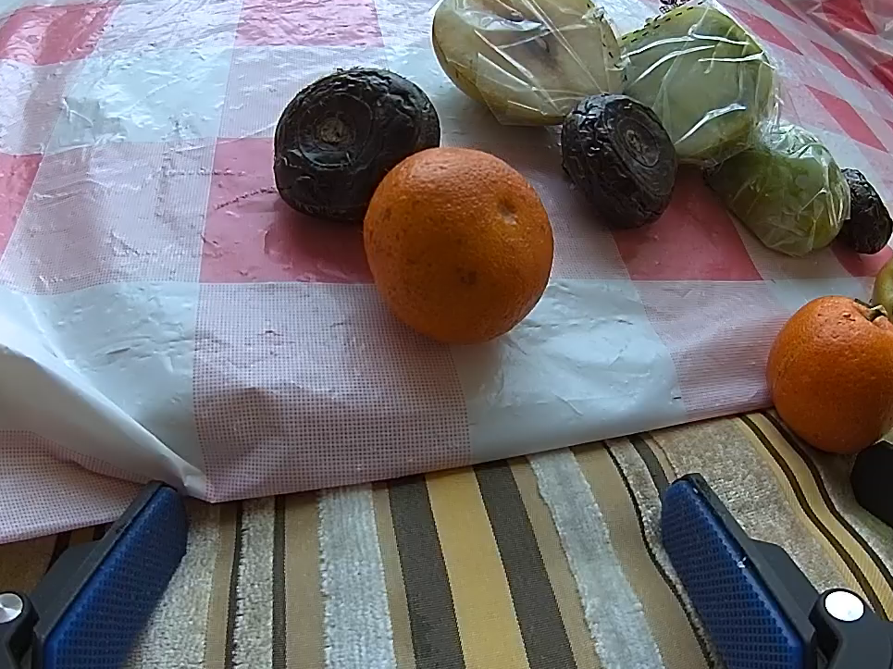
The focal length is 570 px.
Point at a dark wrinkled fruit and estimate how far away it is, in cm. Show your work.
Location: (353, 121)
Edges: (284, 200), (407, 80)
Span in pixels = sqrt((407 - 284)**2 + (200 - 80)**2) = 172 px
Physical span ~ 4.2 cm
Distance from the camera = focal length * physical span / span in pixels = 570 * 4.2 / 172 = 13.9 cm
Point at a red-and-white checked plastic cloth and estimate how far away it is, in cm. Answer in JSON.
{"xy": [3, 271], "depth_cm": 11.3}
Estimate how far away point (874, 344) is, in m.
0.111
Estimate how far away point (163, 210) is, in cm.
13.5
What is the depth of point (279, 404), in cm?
11.0
